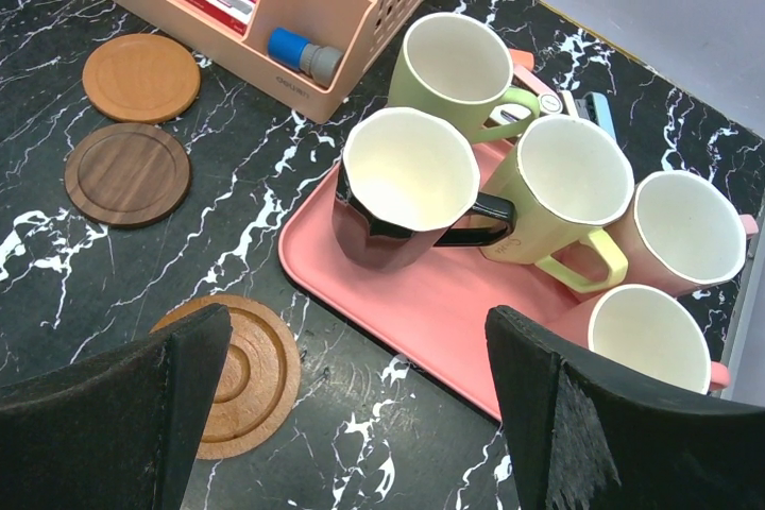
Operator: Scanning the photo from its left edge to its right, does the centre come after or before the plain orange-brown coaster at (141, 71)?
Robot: after
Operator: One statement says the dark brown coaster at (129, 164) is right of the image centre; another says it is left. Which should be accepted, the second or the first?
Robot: the second
